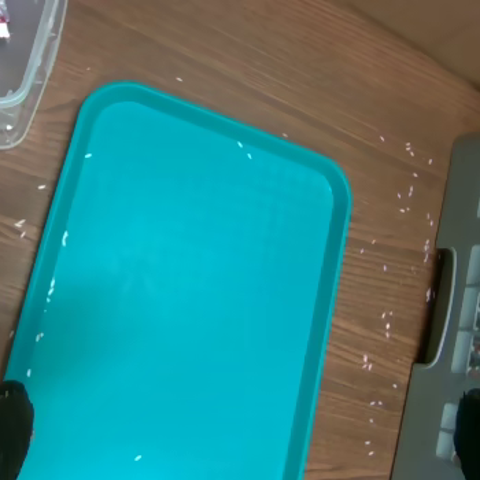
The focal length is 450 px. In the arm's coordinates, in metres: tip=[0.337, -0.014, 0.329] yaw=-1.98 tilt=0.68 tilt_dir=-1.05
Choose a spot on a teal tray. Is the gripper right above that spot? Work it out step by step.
Teal tray: at (181, 296)
Where the gripper would land: (78, 309)
Error right in the picture ~ 0.095 m
Error up in the picture ~ 0.011 m
Picture right, in the arm's axes = (cos(yaw), sin(yaw)) = (cos(-1.98), sin(-1.98)) = (-0.398, -0.917)
Picture up, in the arm's axes = (-sin(yaw), cos(yaw)) = (0.917, -0.398)
Move = error right * picture right + error up * picture up = 0.095 * (-0.398, -0.917) + 0.011 * (0.917, -0.398) = (-0.028, -0.091) m
Target = tip + move = (0.337, -0.014) + (-0.028, -0.091) = (0.309, -0.105) m
Length of the move = sqrt((-0.028)**2 + (-0.091)**2) = 0.095 m
Lined up (within 0.02 m)? 0.095 >= 0.02, so no
